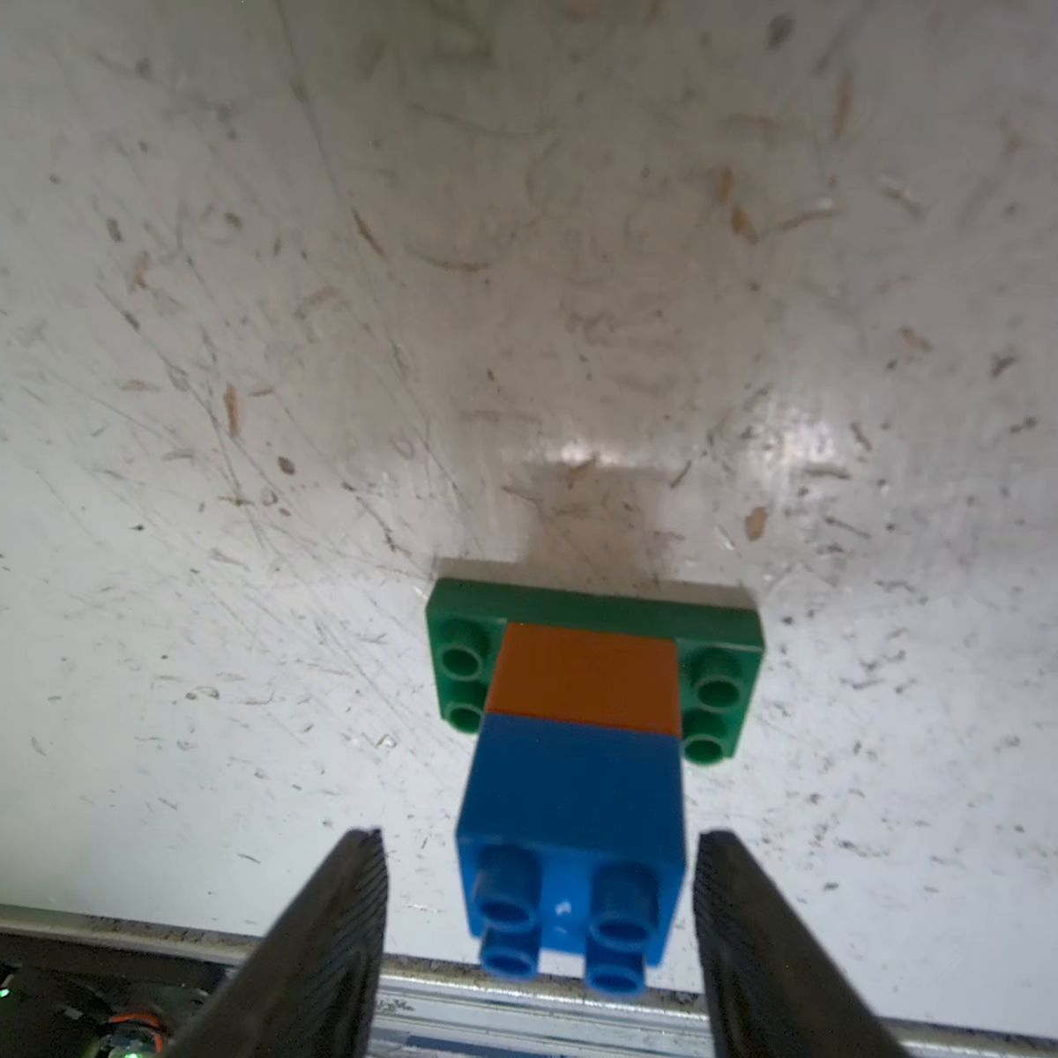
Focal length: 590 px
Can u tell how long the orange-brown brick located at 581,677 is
~1.2 in
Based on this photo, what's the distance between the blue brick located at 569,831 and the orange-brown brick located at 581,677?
~1.0 in
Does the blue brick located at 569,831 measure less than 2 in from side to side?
Yes
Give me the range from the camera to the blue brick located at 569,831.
~3.1 in
